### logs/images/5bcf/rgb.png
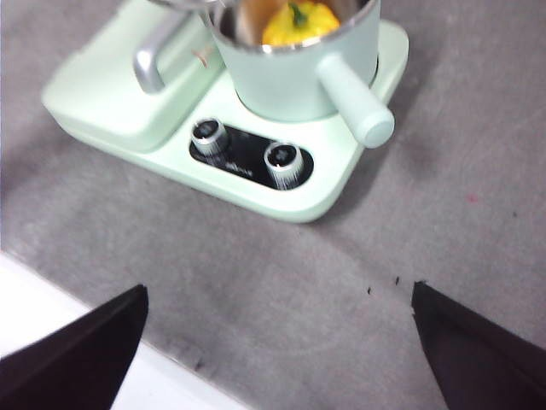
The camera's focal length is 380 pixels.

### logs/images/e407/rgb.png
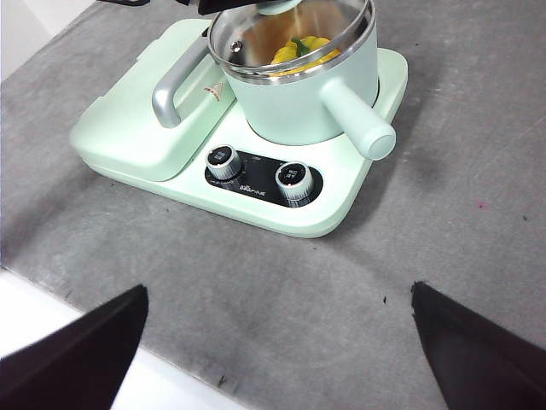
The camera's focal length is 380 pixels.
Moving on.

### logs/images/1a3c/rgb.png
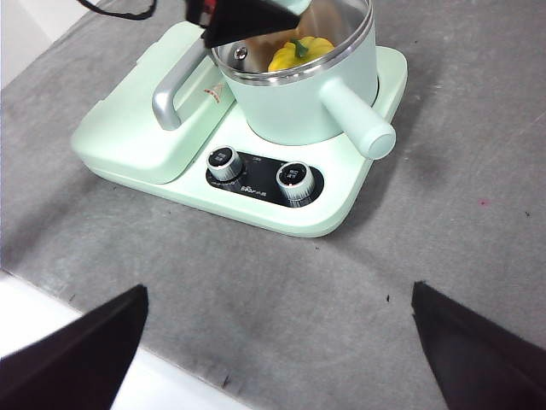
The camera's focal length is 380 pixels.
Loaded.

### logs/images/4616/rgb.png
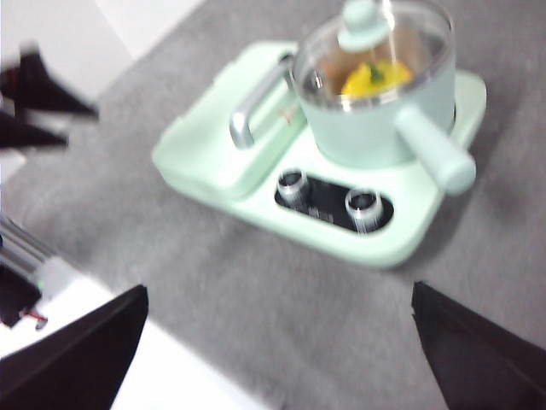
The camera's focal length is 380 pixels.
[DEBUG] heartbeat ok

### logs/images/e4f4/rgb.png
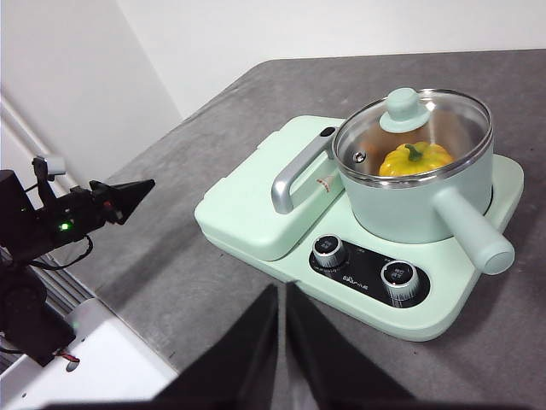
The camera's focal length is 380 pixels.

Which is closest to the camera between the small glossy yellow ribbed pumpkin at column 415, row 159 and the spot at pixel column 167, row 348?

small glossy yellow ribbed pumpkin at column 415, row 159

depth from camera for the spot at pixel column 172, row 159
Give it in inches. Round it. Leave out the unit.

34

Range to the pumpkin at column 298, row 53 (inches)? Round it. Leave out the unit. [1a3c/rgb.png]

15

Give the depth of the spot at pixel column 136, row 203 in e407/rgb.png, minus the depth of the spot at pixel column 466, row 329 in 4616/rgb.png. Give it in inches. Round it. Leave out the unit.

16

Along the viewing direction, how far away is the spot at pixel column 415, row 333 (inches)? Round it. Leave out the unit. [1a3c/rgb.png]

13

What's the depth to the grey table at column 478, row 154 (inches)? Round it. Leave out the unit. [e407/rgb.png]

16

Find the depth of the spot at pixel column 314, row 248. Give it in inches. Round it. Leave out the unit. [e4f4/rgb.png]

17

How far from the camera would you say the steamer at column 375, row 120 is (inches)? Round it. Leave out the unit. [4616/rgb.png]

14

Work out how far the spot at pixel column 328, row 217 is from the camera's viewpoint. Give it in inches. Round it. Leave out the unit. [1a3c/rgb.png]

14

